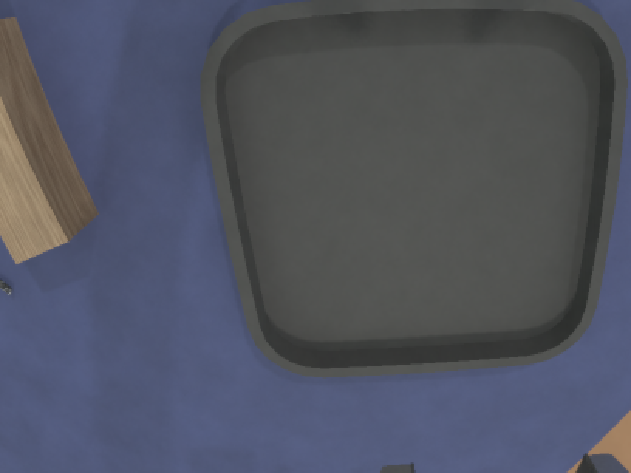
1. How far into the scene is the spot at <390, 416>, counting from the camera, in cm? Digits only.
33.0
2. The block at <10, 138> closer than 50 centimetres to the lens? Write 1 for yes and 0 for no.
1
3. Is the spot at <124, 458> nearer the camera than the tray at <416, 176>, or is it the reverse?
tray at <416, 176>
